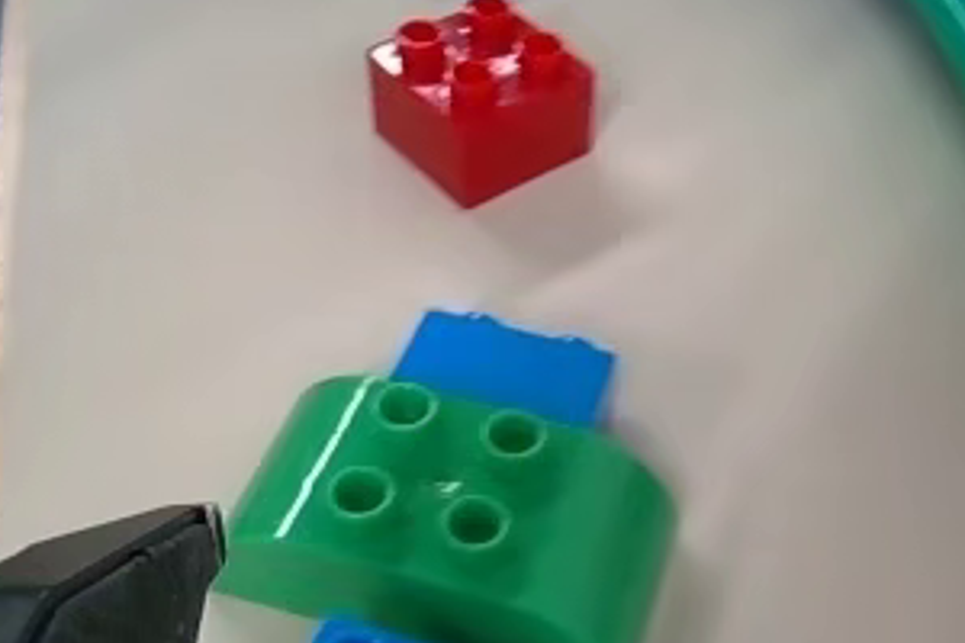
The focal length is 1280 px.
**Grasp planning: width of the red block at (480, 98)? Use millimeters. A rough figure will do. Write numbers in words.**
Forty-one millimetres

